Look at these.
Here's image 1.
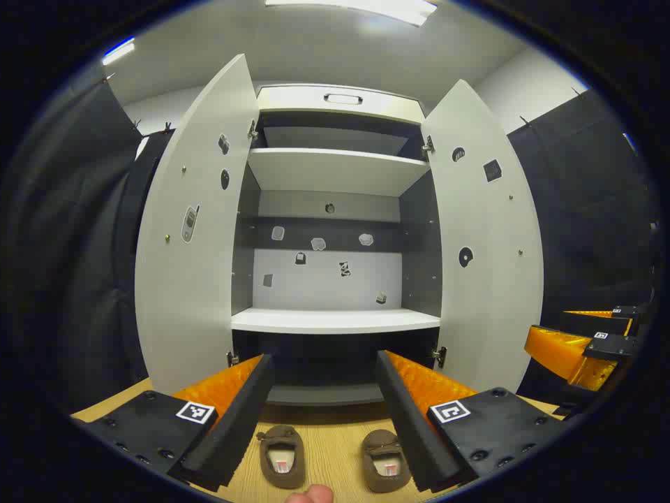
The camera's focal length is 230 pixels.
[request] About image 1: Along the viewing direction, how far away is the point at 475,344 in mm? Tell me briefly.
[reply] 373 mm, roughly.
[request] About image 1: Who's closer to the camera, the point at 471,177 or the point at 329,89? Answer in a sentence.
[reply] The nearer one is the point at 471,177.
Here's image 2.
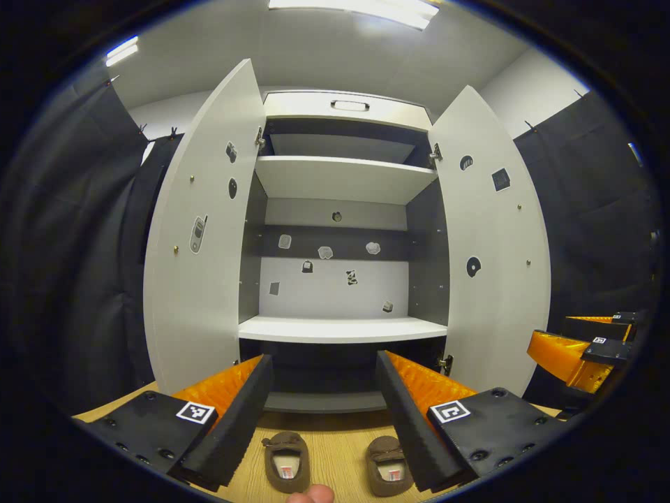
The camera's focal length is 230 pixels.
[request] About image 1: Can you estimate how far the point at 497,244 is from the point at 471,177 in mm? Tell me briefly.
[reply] About 190 mm, straight-line.
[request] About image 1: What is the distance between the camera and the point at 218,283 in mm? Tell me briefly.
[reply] Roughly 461 mm from the viewpoint.
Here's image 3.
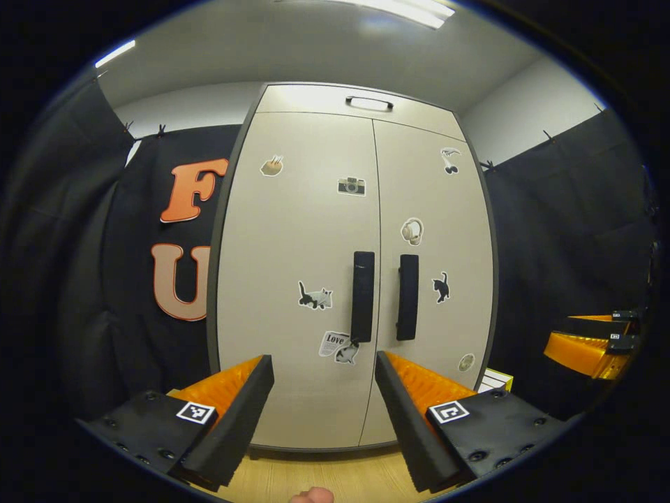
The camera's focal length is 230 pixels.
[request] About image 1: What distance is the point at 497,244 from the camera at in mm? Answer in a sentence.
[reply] That's 346 mm.
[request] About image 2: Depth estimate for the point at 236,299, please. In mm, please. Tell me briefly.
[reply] 537 mm.
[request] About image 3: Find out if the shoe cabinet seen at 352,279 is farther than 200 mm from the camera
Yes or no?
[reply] yes
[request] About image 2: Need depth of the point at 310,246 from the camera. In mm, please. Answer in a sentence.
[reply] I'd say 1008 mm.
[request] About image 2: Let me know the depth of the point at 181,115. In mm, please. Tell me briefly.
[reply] Maybe 1198 mm.
